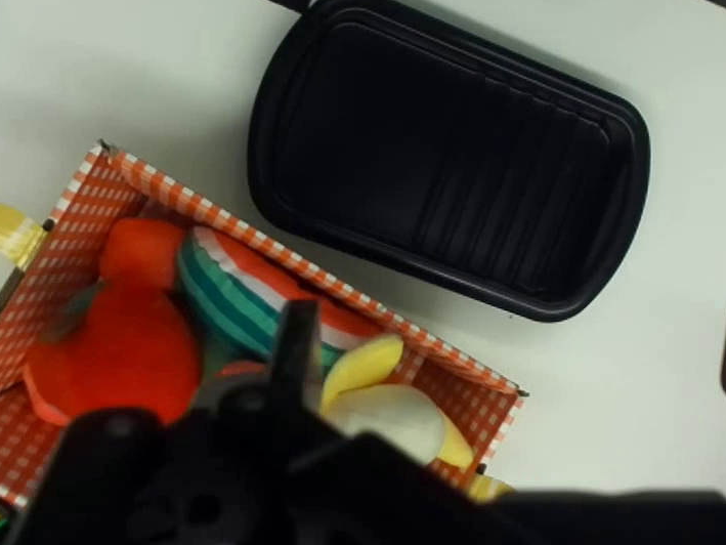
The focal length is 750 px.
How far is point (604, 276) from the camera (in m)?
0.490
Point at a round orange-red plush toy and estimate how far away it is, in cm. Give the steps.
Position in the image: (127, 361)
Edges: (25, 354), (198, 352)
Span in the image = √((198 − 25)² + (354 − 352)²) = 173 px
Actual span ≈ 8.3 cm
Depth = focal length × actual span / span in the image = 750 × 8.3 / 173 = 36.0 cm
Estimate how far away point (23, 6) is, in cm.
45.0
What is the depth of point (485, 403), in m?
0.435
